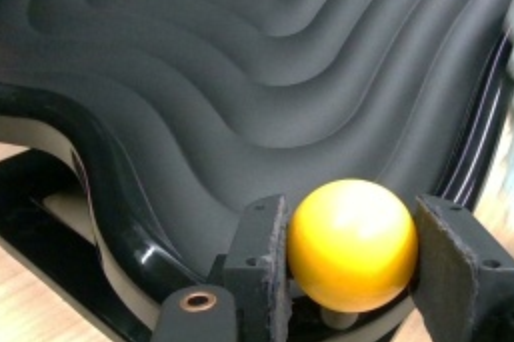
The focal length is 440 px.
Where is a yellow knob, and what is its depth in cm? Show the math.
Position in the image: (351, 245)
Edge pixels: (315, 191), (389, 301)
Apparent size = √((389 − 315)² + (301 − 191)²) = 133 px
True size ≈ 2.9 cm
Distance = focal length × true size / apparent size = 440 × 2.9 / 133 = 9.6 cm
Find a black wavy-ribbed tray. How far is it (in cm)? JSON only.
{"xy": [221, 61], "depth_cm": 18.2}
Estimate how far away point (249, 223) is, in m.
0.09
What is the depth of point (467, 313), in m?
0.07
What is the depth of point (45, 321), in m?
0.22
